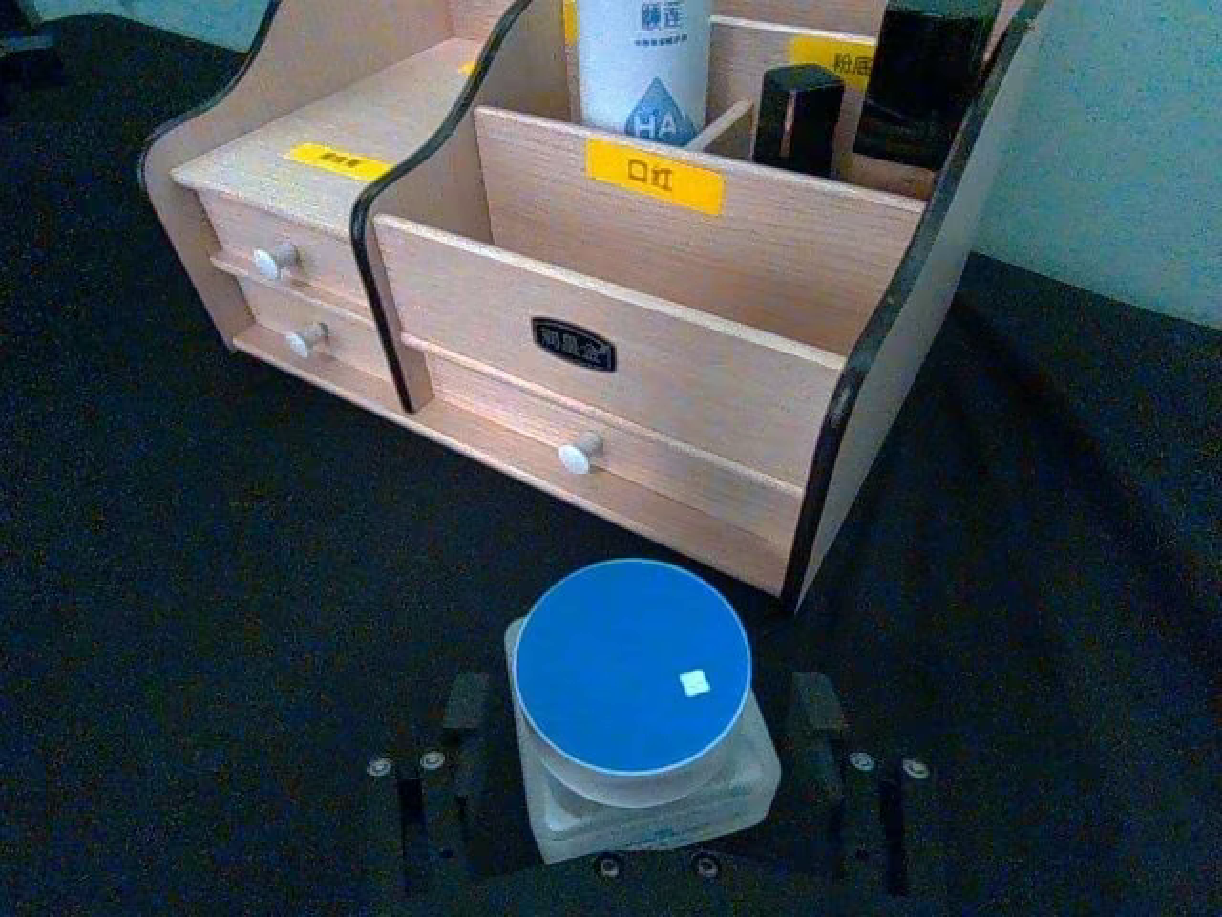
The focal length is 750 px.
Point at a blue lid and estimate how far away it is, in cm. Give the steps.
Location: (634, 650)
Opposite edges: (514, 667), (749, 667)
Span in the image = 749 - 514 = 235 px
Real span ≈ 5.0 cm
Distance from the camera = focal length × real span / span in the image = 750 × 5.0 / 235 = 16.0 cm
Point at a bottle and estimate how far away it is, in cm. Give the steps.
Location: (642, 48)
Opposite edges: (579, 72), (707, 72)
Span in the image = 707 - 579 = 128 px
Real span ≈ 4.2 cm
Distance from the camera = focal length × real span / span in the image = 750 × 4.2 / 128 = 24.6 cm
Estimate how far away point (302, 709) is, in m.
0.22
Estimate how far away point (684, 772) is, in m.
0.15
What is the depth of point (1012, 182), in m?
0.35
